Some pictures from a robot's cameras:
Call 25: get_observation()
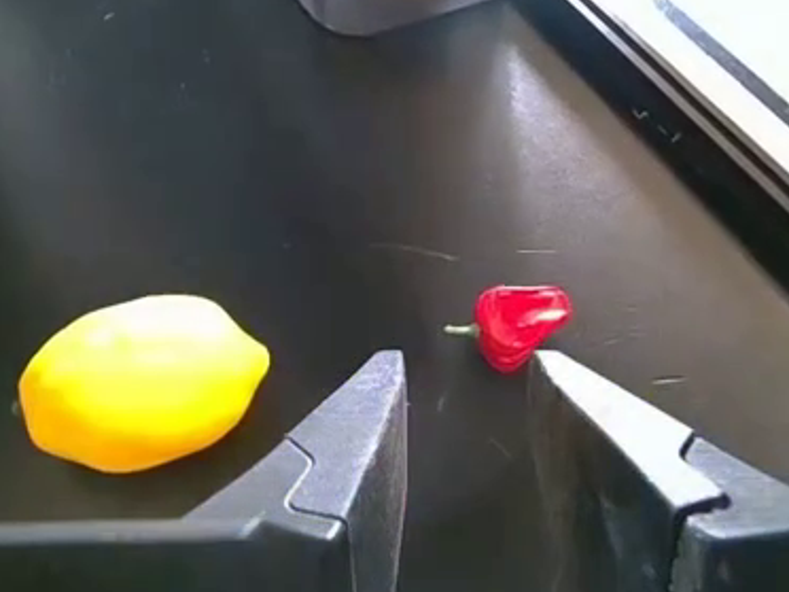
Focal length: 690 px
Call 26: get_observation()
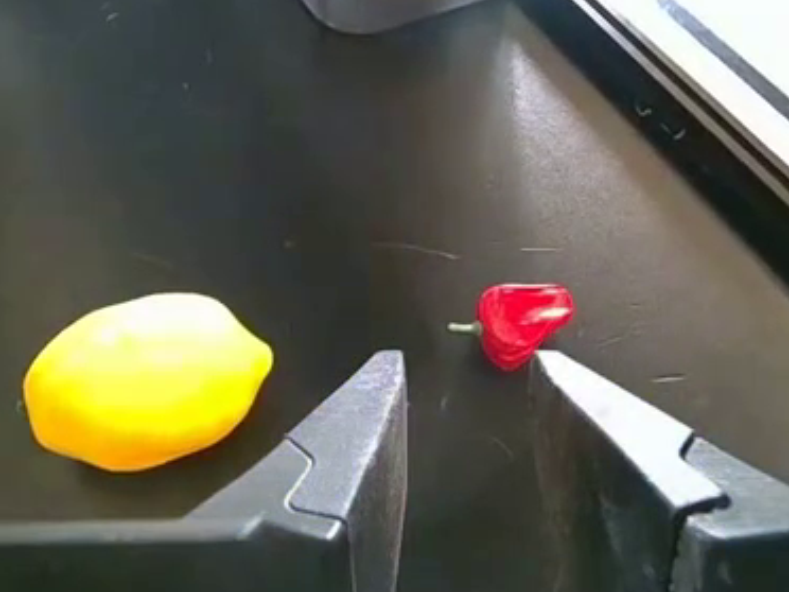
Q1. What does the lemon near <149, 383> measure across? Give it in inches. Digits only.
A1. 1.9

